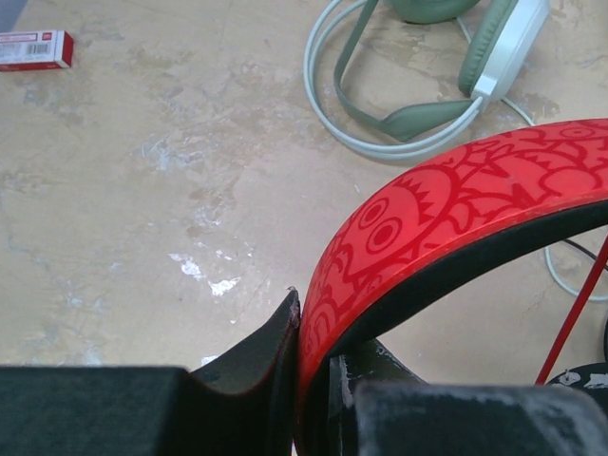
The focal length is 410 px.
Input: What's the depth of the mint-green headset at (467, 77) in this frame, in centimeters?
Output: 35.6
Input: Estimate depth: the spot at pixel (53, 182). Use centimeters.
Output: 44.0
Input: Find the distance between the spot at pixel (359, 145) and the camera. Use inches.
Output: 15.1
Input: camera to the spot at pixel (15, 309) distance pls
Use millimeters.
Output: 413
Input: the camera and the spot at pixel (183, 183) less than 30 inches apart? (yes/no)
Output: Yes.
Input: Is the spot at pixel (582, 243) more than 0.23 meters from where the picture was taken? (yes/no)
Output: Yes.
